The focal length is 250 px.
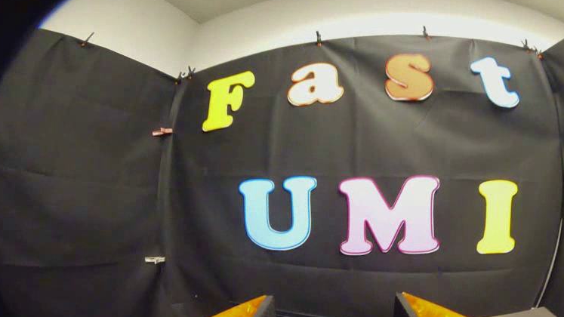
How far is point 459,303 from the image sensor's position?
0.56 metres

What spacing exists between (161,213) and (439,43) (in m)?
1.62

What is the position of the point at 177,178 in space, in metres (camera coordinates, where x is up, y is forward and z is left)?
(-0.093, 1.173, 0.534)

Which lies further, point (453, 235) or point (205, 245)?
point (205, 245)

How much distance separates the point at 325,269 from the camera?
0.80 metres

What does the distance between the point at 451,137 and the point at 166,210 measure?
1310 mm

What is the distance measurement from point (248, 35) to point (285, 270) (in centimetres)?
195.7

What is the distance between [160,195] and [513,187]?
5.091 ft

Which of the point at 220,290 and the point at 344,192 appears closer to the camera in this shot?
the point at 344,192

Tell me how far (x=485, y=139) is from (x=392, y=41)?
2.169ft

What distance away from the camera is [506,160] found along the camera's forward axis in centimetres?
63.4

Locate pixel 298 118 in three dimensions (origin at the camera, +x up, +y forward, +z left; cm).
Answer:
(19.0, 100.3, -6.3)

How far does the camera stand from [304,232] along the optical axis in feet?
2.83

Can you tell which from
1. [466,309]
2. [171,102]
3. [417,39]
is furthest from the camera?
[171,102]

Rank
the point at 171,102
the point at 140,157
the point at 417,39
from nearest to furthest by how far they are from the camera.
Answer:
the point at 417,39, the point at 140,157, the point at 171,102

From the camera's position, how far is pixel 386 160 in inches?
32.43

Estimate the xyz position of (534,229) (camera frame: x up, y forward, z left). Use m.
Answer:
(-0.254, 0.511, -0.917)

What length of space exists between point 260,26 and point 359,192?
1.81 m

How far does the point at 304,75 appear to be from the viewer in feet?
3.47

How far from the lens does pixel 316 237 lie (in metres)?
0.84

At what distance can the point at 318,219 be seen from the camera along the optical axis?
33.77 inches

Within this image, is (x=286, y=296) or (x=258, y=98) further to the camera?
(x=258, y=98)

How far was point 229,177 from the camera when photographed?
1051 millimetres
